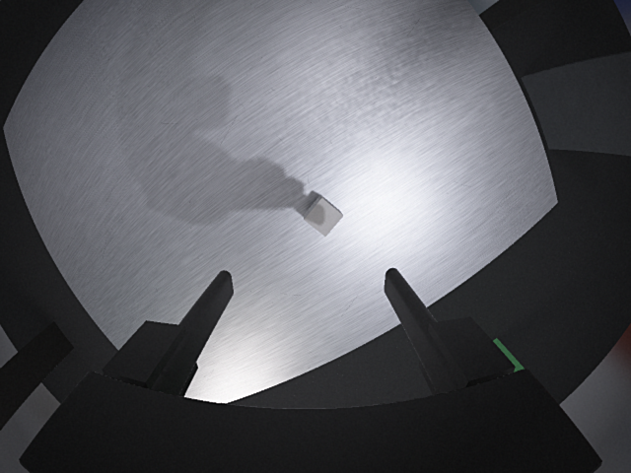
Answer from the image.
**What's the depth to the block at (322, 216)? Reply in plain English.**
That's 23.5 centimeters.

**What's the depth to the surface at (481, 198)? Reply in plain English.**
That's 26.0 centimeters.

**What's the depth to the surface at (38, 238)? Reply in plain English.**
That's 113.9 centimeters.

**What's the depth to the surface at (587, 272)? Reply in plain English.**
That's 134.2 centimeters.

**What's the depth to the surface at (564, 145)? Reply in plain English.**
That's 92.1 centimeters.

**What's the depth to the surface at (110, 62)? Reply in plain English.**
That's 19.8 centimeters.

